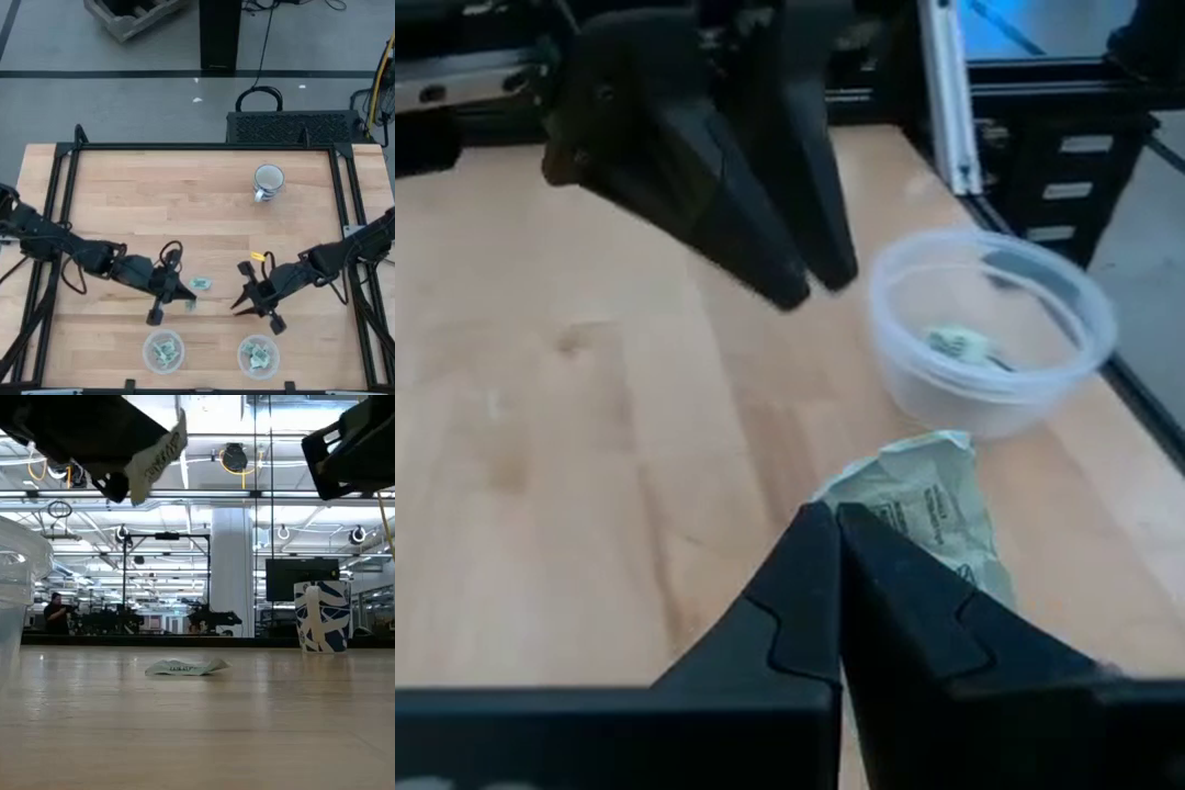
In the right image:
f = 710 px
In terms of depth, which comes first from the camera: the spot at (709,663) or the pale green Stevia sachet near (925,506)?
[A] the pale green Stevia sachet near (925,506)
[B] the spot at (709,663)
B
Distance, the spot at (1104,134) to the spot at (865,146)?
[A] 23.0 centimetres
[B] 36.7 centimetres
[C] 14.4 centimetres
A
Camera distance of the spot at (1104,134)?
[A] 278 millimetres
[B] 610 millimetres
B
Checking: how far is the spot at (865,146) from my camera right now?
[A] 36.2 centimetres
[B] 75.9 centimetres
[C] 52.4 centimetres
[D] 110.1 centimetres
C
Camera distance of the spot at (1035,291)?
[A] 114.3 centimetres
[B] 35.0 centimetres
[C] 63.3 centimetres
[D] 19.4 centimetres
B
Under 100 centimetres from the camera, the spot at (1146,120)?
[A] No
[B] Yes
B
